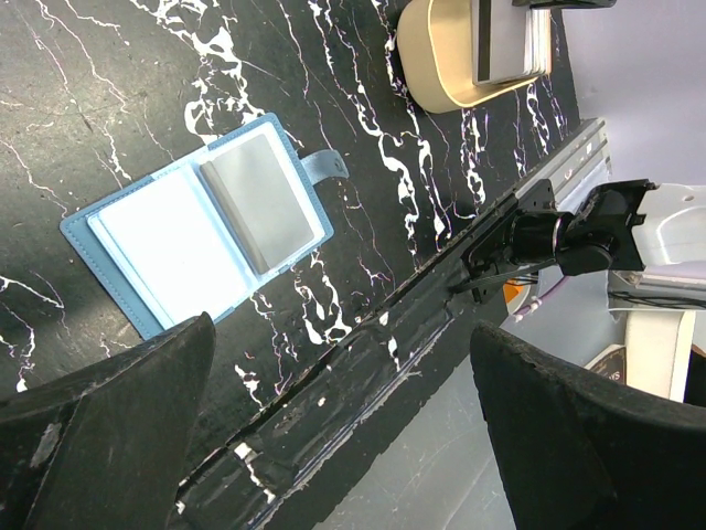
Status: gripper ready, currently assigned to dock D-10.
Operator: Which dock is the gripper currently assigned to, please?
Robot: The gripper is currently assigned to dock D-10.
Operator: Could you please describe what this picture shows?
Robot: A light blue card holder with clear sleeves lies open on a black, white-veined surface, with a cream container of cards, a metal rail and some robotic equipment nearby, and two dark gripper fingers in the foreground.
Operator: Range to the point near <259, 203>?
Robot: 0.299m
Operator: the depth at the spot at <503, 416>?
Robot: 0.115m
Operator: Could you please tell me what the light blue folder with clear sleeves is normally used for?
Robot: It is normally used for storing and protecting cards or similar small flat items.
